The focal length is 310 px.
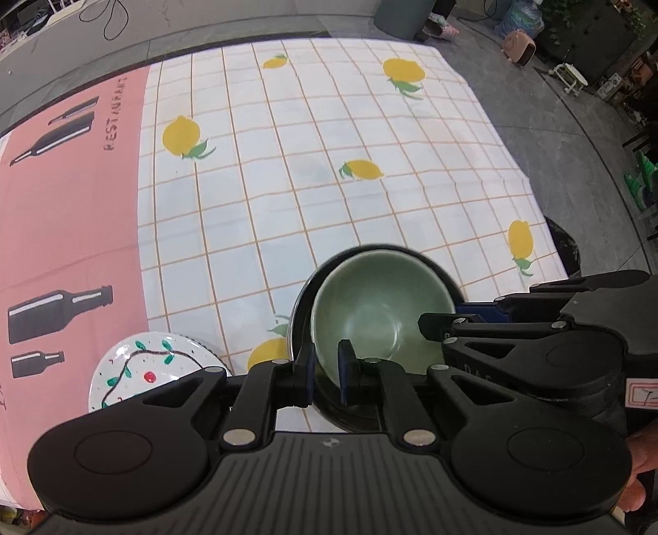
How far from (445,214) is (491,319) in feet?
0.667

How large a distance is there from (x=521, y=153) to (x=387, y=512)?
1.376 m

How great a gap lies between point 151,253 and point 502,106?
1.519m

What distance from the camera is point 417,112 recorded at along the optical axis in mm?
386

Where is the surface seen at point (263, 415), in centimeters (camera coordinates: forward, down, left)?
(6.9, 3.5, 1.6)

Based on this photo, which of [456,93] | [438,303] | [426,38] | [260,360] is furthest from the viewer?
[426,38]

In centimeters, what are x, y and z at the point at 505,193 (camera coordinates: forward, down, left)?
(37.4, -11.5, -24.8)

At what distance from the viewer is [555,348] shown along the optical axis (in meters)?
0.090

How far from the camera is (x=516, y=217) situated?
365 mm

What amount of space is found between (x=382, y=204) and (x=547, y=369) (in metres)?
0.267

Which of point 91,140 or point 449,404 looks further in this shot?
point 91,140

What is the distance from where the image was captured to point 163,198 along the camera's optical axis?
0.281 meters

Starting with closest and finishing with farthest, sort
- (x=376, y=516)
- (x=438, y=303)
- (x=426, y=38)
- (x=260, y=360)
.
(x=376, y=516) → (x=438, y=303) → (x=260, y=360) → (x=426, y=38)

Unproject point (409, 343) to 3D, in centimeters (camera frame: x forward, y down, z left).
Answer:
(19.7, 4.6, -5.3)

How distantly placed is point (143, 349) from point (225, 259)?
113 mm

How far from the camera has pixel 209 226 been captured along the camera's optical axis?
0.282m

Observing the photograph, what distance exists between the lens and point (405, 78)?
405mm

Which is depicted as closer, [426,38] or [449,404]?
[449,404]

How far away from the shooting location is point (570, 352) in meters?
0.084

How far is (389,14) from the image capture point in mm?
1051

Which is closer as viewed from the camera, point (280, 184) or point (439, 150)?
point (280, 184)

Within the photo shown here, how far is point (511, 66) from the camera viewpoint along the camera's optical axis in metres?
1.337

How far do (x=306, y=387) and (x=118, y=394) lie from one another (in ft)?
0.682
